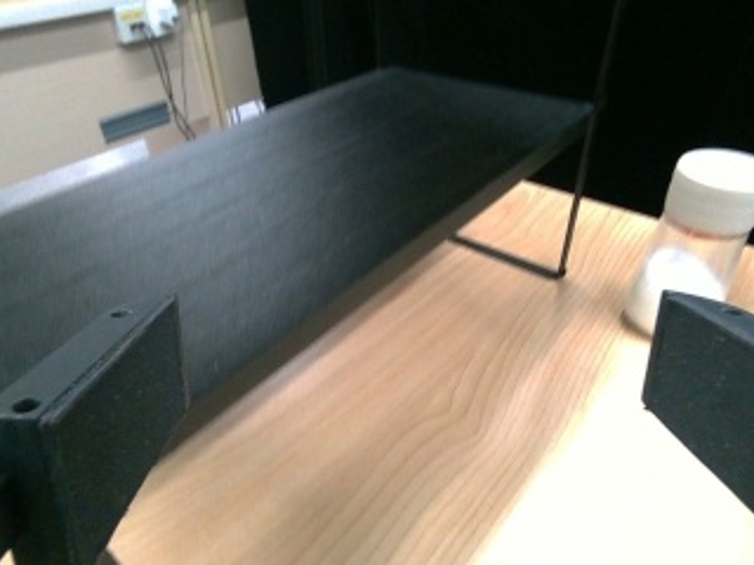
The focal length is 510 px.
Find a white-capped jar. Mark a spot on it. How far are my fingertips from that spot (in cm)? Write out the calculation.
Where the fingertips would meet: at (401, 316), depth ≈ 11.4 cm
White-capped jar: at (703, 236), depth ≈ 37.4 cm
Ahead = object depth − fingertip depth = 37.4 − 11.4 = 26.0 cm
Right of the fingertips ≈ 24.5 cm
Down from the fingertips ≈ -4.2 cm
Total distance = √(ahead² + right² + down²) = √(26.0² + 24.5² + (-4.2)²) = 36.0 cm
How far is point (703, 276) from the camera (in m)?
0.40
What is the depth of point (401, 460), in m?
0.35
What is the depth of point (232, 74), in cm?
161.0
